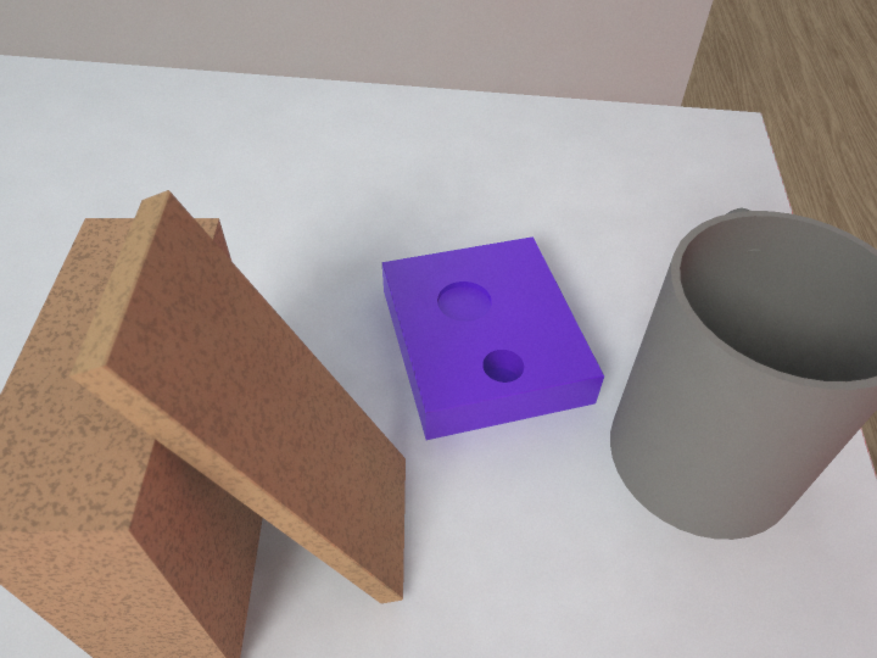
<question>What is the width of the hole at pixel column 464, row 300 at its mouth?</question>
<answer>~27 mm.</answer>
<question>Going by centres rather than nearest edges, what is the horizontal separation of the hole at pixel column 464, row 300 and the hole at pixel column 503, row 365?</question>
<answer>~44 mm.</answer>
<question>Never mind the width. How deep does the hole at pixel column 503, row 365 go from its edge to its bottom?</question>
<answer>~14 mm.</answer>
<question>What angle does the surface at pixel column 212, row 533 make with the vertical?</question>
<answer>~0 degrees.</answer>
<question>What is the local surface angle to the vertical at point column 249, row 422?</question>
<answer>~23 degrees.</answer>
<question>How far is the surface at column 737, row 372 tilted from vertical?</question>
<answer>~0 degrees.</answer>
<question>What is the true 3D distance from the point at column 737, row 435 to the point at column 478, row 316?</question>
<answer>~143 mm.</answer>
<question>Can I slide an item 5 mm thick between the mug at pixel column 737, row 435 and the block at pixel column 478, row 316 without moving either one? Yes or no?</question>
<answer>Yes.</answer>
